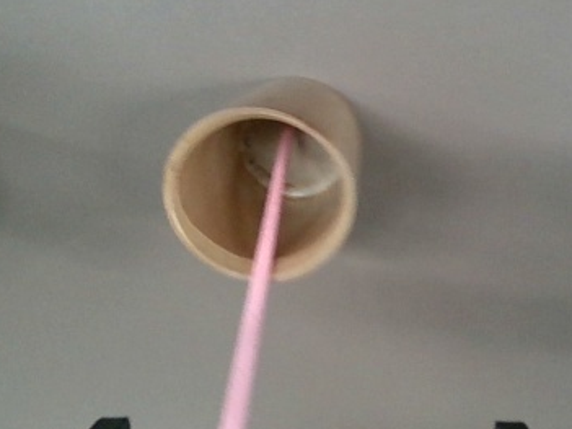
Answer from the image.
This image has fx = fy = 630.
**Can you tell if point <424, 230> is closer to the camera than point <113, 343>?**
Yes.

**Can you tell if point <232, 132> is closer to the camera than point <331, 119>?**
No.

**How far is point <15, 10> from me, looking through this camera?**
Roughly 39.7 cm.

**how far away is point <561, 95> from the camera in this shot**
Its depth is about 36.3 cm.

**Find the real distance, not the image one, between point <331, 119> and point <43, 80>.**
About 19.9 cm.

